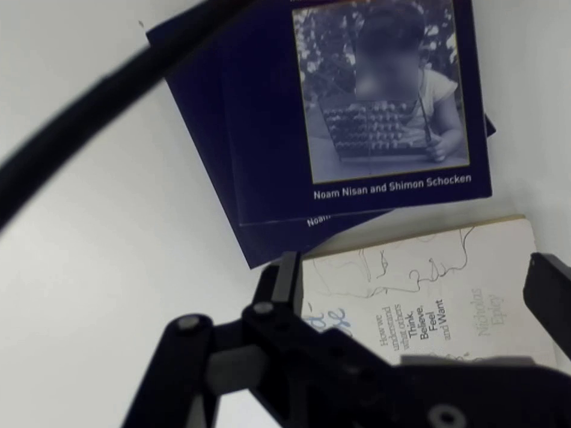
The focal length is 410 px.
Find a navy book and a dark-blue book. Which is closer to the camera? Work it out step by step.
Navy book: at (352, 94), depth ≈ 32.1 cm
Dark-blue book: at (267, 239), depth ≈ 35.9 cm
Comparison: 32.1 < 35.9
Closer: navy book
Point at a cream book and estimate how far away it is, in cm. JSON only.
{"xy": [419, 295], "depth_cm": 35.8}
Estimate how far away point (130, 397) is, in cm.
42.1
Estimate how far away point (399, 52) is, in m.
0.315
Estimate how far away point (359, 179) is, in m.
0.325
